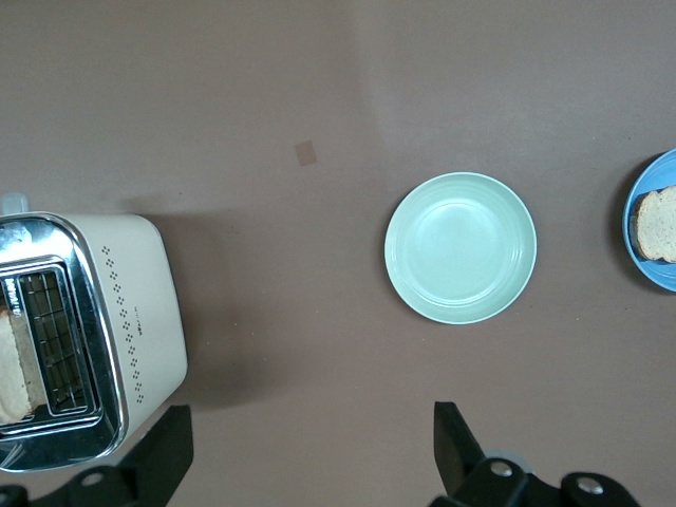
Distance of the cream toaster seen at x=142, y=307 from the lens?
Somewhere near 44.9 centimetres.
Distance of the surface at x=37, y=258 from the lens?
Somewhere near 37.2 centimetres.
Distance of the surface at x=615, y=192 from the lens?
Somewhere near 54.6 centimetres.
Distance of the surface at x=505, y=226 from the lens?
Somewhere near 54.0 centimetres.
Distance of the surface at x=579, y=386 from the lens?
Somewhere near 57.1 centimetres.
